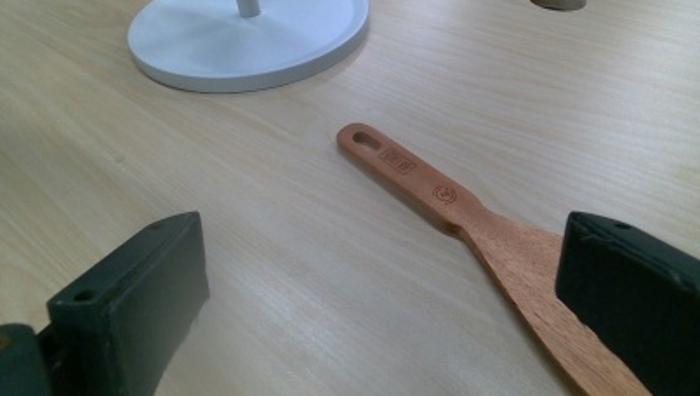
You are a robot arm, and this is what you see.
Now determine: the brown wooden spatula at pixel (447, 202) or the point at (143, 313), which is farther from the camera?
The brown wooden spatula at pixel (447, 202)
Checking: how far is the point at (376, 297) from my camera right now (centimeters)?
16.7 centimetres
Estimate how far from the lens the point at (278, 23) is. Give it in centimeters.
31.4 centimetres
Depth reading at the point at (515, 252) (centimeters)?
17.2 centimetres
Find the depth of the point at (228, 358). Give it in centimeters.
15.2 centimetres
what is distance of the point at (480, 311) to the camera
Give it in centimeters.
16.1 centimetres
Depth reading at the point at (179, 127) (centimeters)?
24.9 centimetres
